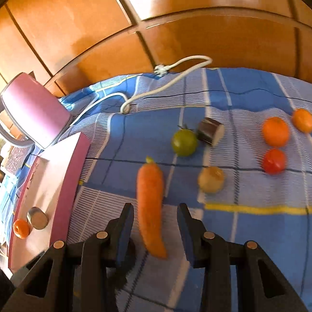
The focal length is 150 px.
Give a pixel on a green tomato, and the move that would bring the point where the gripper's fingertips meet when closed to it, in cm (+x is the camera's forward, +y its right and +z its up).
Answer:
(184,143), offset (4.0, 3.2, 6.1)

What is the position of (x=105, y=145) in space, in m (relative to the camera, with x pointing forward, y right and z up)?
(0.249, -0.088, 0.020)

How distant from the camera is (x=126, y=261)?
10.2cm

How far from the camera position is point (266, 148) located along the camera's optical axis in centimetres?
14.6

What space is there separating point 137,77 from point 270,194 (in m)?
0.370

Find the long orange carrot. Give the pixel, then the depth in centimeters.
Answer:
[150,202], 13.7 centimeters

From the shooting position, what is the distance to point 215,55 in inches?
10.61

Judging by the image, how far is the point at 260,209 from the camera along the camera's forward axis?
0.364 feet

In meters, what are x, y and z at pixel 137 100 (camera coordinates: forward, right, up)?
(0.293, -0.040, 0.117)

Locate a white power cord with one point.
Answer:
(171, 84)

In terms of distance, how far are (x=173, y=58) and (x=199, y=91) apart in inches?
5.75

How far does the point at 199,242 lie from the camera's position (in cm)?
6.9

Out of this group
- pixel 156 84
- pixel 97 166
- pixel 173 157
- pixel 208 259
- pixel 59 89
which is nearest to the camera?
pixel 208 259

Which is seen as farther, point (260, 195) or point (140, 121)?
point (140, 121)

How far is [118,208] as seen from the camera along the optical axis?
6.53 inches

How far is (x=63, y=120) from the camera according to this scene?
0.349 meters

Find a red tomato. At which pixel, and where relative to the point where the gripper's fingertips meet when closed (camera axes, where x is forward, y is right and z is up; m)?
[274,161], offset (-0.009, 0.122, 0.043)

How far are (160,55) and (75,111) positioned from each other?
32.4 cm

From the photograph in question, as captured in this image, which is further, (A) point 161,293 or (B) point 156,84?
(B) point 156,84

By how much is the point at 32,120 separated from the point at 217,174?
1.394 feet

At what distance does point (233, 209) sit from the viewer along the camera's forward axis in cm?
12.3
